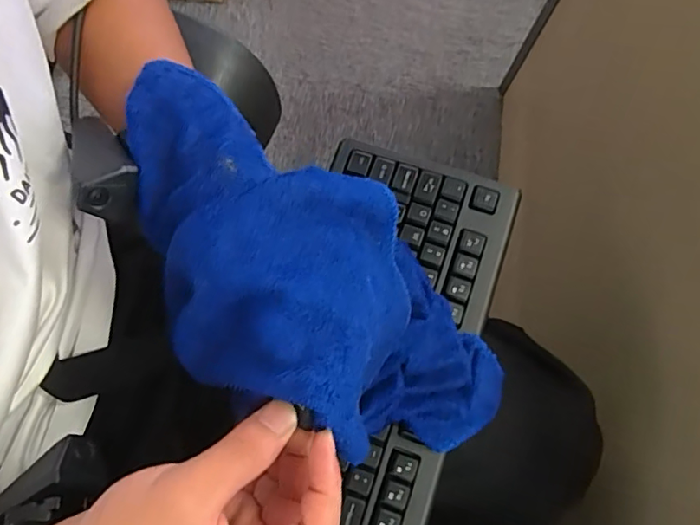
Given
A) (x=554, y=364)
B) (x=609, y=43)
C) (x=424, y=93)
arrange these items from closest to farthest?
(x=554, y=364), (x=609, y=43), (x=424, y=93)

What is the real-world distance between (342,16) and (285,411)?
1.065 metres

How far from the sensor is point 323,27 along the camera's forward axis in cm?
113.2

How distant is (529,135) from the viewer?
1140 mm

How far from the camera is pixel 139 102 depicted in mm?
283

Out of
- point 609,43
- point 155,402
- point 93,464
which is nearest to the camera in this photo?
point 93,464

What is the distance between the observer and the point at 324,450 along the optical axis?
9.38 inches

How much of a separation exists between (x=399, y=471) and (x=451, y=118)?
0.875 m

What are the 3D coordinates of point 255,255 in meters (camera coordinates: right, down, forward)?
(-0.044, -0.003, 0.246)

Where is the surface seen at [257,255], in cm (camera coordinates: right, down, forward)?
(-4.3, -0.3, 24.6)

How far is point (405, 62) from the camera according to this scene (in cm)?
112.4

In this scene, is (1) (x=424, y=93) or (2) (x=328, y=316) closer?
(2) (x=328, y=316)

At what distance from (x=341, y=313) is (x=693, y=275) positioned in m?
0.927

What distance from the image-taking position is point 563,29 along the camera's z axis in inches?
39.50

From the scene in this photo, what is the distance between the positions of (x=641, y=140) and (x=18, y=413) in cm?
104.8

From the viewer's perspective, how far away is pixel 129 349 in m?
0.388

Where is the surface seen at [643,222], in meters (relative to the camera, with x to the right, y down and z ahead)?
(0.530, -0.072, 1.063)

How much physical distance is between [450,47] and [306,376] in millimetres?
1047

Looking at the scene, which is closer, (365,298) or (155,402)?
(365,298)

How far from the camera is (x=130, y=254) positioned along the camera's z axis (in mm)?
408

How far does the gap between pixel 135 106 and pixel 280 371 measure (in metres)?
0.160

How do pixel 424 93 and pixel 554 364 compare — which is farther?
pixel 424 93

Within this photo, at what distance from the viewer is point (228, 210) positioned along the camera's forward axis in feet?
0.809
